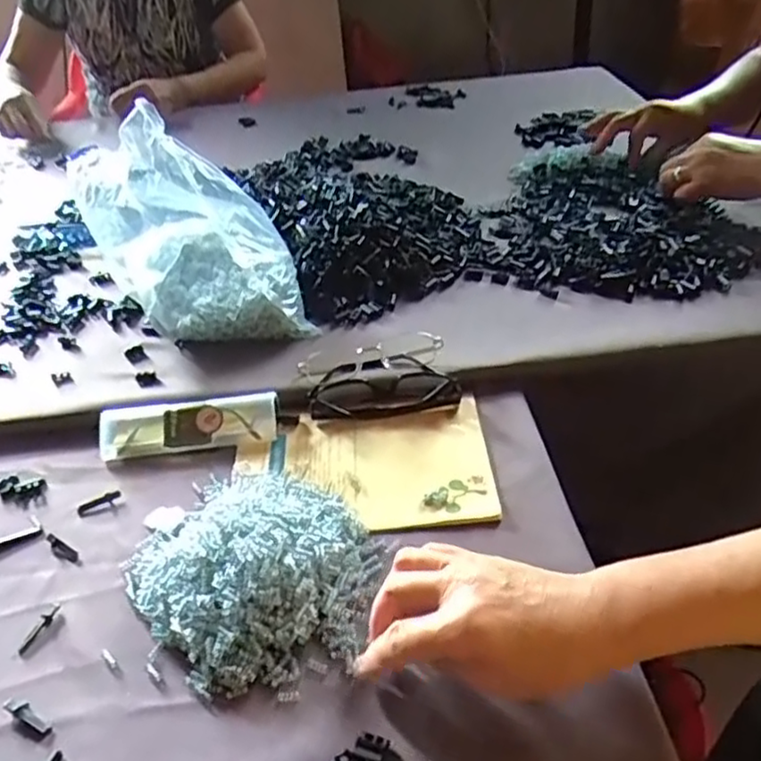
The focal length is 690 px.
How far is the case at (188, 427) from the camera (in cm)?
59.7
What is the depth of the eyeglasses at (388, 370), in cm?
61.1
